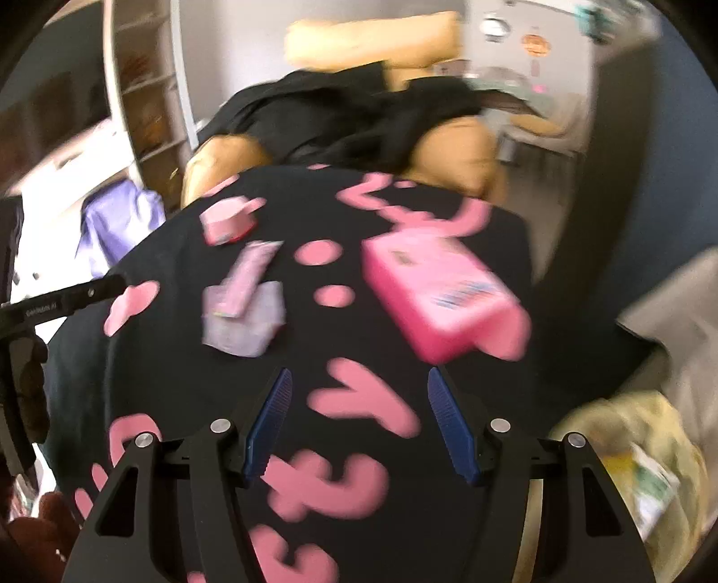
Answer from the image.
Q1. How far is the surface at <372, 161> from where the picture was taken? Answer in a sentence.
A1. The estimated depth of the surface at <372, 161> from the camera is 20.8 inches.

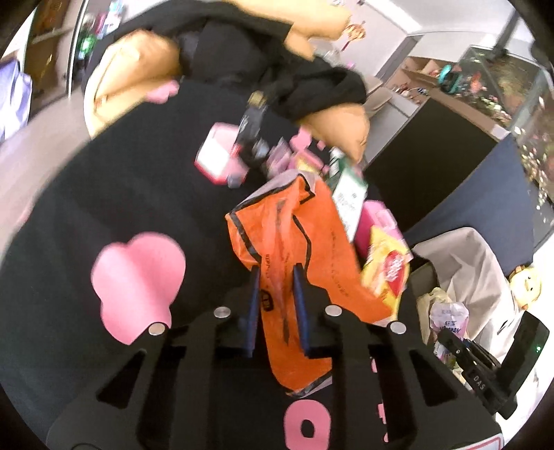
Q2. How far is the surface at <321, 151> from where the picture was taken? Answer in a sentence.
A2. The estimated depth of the surface at <321, 151> from the camera is 17.0 inches.

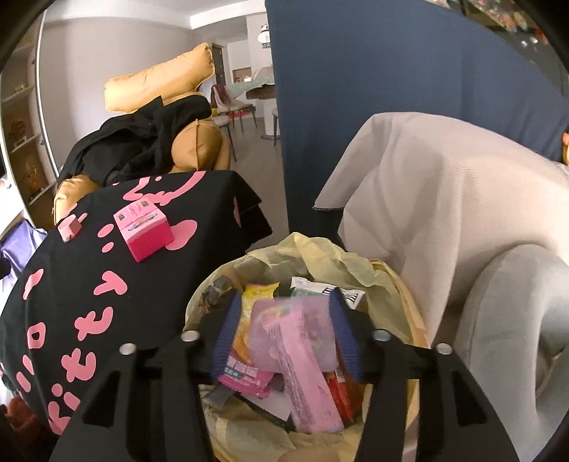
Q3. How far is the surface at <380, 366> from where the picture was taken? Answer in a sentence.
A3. The estimated depth of the surface at <380, 366> from the camera is 2.4 inches.

